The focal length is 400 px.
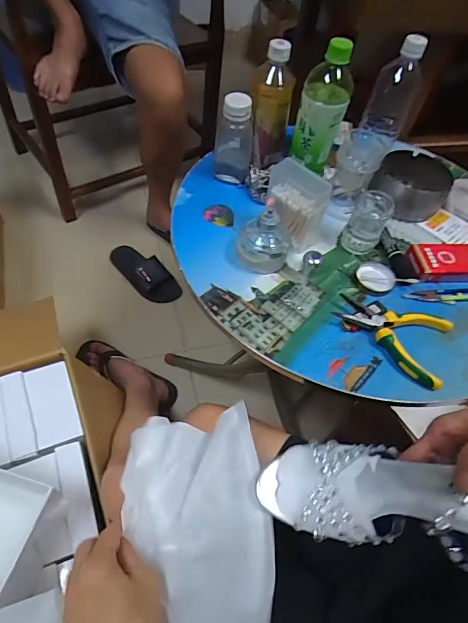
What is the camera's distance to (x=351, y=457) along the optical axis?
1.208ft

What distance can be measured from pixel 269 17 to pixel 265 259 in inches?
82.17

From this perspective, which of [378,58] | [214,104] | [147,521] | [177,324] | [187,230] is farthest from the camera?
[214,104]

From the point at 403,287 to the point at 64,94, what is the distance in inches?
33.43

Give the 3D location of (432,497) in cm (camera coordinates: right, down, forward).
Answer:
(17.0, 16.1, 34.8)

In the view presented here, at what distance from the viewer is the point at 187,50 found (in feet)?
3.643

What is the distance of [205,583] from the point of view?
0.339m

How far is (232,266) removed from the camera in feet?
1.837

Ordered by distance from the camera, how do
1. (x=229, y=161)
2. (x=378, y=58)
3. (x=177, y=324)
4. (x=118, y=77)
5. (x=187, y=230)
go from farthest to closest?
(x=177, y=324), (x=118, y=77), (x=378, y=58), (x=229, y=161), (x=187, y=230)

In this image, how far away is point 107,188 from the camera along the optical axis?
125.7cm

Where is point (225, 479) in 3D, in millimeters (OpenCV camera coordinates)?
(-9, 173, 405)

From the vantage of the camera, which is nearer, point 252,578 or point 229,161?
point 252,578

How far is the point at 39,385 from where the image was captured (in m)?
0.623

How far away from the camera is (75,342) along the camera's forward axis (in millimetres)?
1115

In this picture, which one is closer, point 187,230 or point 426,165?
point 187,230

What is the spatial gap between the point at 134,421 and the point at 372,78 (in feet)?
2.775

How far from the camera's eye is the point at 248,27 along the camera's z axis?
2.126 metres

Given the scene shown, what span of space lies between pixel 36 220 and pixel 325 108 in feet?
3.168

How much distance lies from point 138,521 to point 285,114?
1.966 ft

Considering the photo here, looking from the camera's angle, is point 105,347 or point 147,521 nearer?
point 147,521

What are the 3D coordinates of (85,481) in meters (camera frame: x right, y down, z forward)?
(-0.207, 0.237, 0.541)

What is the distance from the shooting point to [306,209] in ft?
1.773

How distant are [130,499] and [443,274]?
0.504 meters
